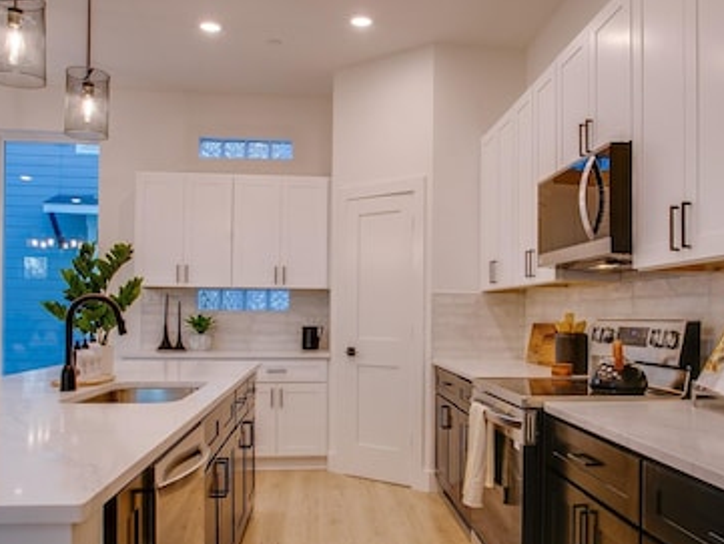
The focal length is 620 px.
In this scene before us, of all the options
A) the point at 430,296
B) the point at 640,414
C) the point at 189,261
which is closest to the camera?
the point at 640,414

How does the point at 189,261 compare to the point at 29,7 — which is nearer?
the point at 29,7

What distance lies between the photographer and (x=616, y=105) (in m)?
2.40

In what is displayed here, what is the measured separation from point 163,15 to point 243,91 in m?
1.42

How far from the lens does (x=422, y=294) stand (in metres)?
4.41

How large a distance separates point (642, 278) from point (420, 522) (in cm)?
190

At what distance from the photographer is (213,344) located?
5.49 meters

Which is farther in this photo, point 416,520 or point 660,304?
point 416,520

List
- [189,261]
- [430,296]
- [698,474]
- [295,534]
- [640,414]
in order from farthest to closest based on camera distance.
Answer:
[189,261], [430,296], [295,534], [640,414], [698,474]

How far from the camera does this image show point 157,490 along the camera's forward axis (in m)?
1.41

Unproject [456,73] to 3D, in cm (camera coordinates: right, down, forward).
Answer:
(70, -143, 463)

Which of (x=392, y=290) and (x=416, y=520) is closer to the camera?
(x=416, y=520)

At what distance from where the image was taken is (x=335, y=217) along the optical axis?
4961 mm

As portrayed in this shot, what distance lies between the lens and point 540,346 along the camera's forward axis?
12.5ft

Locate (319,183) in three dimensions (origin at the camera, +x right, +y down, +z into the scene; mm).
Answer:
(-342, -724, 5312)

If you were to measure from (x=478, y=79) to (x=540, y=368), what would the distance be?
7.37 ft

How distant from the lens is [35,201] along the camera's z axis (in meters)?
5.84

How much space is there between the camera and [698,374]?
2210 millimetres

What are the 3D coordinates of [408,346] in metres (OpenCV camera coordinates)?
(0.34, 0.54, 4.44)

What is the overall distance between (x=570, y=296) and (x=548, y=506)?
71.9 inches

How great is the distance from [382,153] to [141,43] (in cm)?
193

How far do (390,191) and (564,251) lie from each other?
85.5 inches

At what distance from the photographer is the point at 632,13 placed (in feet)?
7.56
